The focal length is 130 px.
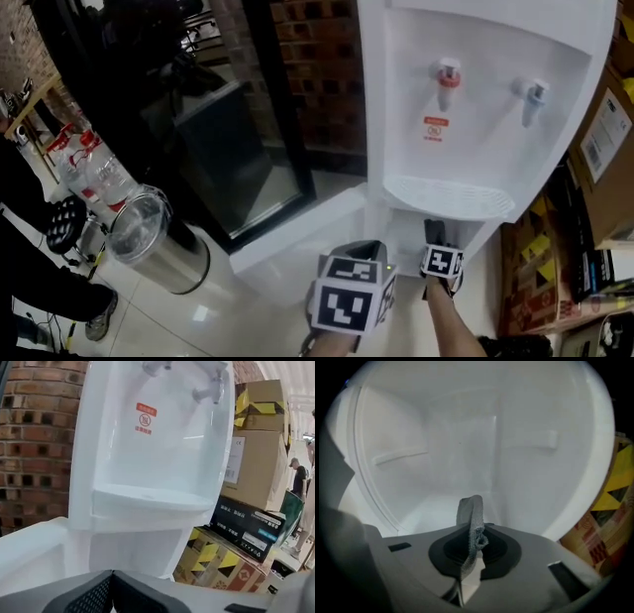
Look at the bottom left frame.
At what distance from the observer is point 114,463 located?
167 mm

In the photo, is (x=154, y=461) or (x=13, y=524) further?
(x=13, y=524)

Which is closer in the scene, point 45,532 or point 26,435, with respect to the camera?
point 45,532

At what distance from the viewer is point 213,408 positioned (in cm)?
26.9

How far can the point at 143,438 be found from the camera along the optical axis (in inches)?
7.36

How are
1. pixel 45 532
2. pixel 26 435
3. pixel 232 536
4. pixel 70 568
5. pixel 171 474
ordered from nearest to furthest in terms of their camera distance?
1. pixel 45 532
2. pixel 70 568
3. pixel 171 474
4. pixel 26 435
5. pixel 232 536

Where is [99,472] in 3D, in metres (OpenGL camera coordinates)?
(-0.069, 0.018, -0.143)

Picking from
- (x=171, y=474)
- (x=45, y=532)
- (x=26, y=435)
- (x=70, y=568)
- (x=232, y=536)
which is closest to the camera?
(x=45, y=532)

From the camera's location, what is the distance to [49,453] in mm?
345

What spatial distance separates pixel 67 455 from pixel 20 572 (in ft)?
1.43

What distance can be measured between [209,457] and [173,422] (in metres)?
0.11

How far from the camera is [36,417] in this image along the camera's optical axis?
29.1cm

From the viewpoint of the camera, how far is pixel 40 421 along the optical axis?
0.998 ft

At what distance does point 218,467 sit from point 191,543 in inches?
14.08

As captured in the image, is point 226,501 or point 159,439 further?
point 226,501

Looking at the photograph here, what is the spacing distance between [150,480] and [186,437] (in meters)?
0.11

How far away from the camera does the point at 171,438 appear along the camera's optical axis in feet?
0.72

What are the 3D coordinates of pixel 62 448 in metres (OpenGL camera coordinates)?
(-0.331, 0.154, -0.373)

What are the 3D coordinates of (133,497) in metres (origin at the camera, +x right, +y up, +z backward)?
(-0.026, -0.011, -0.139)

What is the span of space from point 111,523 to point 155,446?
13.3cm

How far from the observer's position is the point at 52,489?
374mm

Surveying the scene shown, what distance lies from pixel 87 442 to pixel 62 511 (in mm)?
446

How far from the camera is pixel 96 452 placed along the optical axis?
12.5 centimetres
